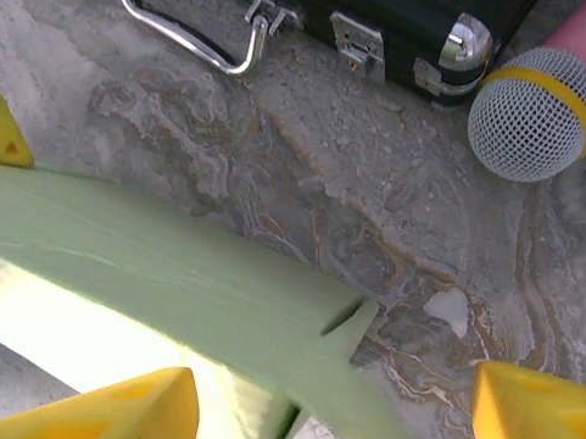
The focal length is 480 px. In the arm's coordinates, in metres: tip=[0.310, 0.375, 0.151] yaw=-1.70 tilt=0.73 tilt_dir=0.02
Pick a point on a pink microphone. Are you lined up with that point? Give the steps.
Pink microphone: at (547, 110)
Where the gripper would land if lowered straight down: (373, 363)
Error right in the picture ≈ 0.074 m
Error up in the picture ≈ 0.093 m
Picture right, in the arm's axes = (cos(yaw), sin(yaw)) = (cos(-1.70), sin(-1.70)) = (-0.129, -0.992)
Picture up, in the arm's axes = (-sin(yaw), cos(yaw)) = (0.992, -0.129)
Move = error right × picture right + error up × picture up = 0.074 × (-0.129, -0.992) + 0.093 × (0.992, -0.129) = (0.083, -0.085) m
Goal = tip + move = (0.310, 0.375) + (0.083, -0.085) = (0.393, 0.290) m
Distance to move = √(0.083² + (-0.085)²) = 0.119 m
Lined up (within 0.02 m)? 0.119 ≥ 0.02, so no
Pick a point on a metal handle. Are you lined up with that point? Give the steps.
Metal handle: at (173, 32)
Where the gripper would land if lowered straight down: (373, 363)
Error right in the picture ≈ -0.100 m
Error up in the picture ≈ 0.176 m
Picture right, in the arm's axes = (cos(yaw), sin(yaw)) = (cos(-1.70), sin(-1.70)) = (-0.129, -0.992)
Picture up, in the arm's axes = (-sin(yaw), cos(yaw)) = (0.992, -0.129)
Move = error right × picture right + error up × picture up = -0.100 × (-0.129, -0.992) + 0.176 × (0.992, -0.129) = (0.187, 0.076) m
Goal = tip + move = (0.310, 0.375) + (0.187, 0.076) = (0.497, 0.451) m
Distance to move = √(0.187² + 0.076²) = 0.202 m
Lined up (within 0.02 m)? 0.202 ≥ 0.02, so no
